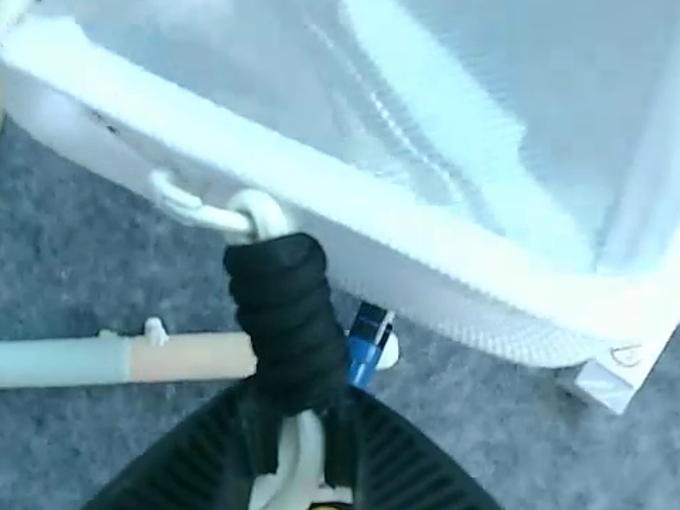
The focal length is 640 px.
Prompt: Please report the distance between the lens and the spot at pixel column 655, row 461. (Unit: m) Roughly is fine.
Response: About 0.18 meters from the camera.

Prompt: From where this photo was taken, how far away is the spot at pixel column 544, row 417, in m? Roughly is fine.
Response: 0.18 meters from the camera.

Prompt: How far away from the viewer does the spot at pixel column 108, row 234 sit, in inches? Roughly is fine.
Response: Estimated at 7 inches.

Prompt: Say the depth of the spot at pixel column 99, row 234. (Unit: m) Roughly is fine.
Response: Somewhere near 0.18 meters.

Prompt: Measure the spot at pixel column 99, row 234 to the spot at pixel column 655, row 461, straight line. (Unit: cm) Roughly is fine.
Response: Straight line: 17 centimeters.

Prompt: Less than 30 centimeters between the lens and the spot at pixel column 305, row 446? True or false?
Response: True

